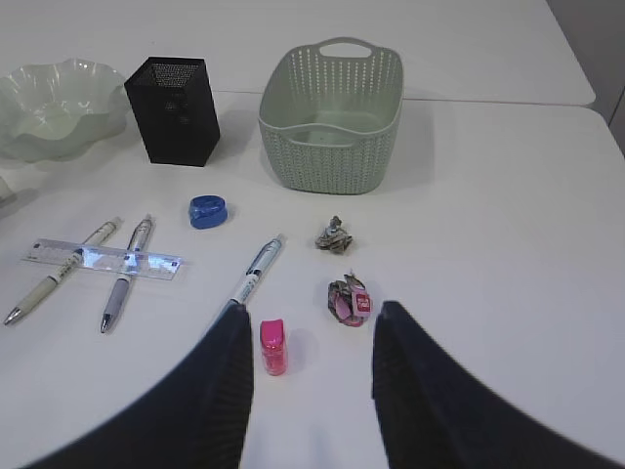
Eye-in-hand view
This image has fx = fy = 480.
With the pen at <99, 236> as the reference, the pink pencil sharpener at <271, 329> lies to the right in the picture.
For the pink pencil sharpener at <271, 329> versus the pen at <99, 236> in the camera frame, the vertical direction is down.
